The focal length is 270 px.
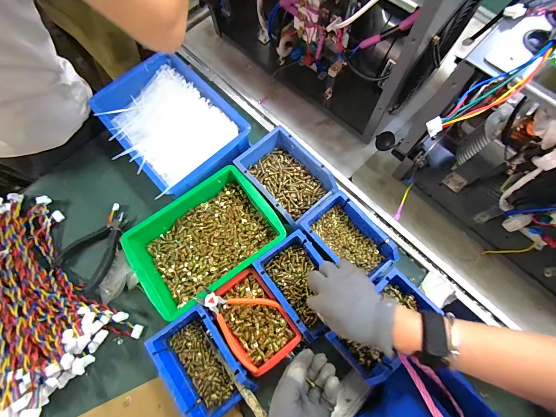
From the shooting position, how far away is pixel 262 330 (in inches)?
17.60

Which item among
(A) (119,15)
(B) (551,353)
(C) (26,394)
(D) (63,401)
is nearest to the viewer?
(B) (551,353)

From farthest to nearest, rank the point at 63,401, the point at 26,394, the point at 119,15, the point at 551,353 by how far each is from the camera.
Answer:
the point at 63,401 > the point at 26,394 > the point at 119,15 > the point at 551,353

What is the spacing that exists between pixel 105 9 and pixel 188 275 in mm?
409

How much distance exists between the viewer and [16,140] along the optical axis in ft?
1.661

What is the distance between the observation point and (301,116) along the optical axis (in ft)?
2.107

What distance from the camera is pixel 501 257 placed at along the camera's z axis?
507 mm

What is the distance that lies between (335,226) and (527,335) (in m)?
0.294

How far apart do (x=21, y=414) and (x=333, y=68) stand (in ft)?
2.675

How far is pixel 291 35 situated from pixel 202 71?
0.244 meters

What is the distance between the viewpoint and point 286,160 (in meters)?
0.551

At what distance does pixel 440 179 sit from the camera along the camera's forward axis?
577 millimetres

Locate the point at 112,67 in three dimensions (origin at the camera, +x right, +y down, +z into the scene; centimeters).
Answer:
(-54.7, -46.7, 92.2)

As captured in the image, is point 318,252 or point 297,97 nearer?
point 318,252

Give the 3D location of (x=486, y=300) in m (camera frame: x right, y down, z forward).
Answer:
(0.395, 0.174, 0.498)

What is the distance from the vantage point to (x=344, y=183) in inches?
23.09

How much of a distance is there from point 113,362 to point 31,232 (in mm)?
311

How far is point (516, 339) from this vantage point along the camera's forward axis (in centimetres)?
28.0

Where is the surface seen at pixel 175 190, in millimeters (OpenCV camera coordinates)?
(-189, -33, 504)

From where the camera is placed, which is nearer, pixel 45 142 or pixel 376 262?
pixel 376 262

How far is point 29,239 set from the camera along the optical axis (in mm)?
540

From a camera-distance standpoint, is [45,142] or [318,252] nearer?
[318,252]

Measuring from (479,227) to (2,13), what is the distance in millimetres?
827
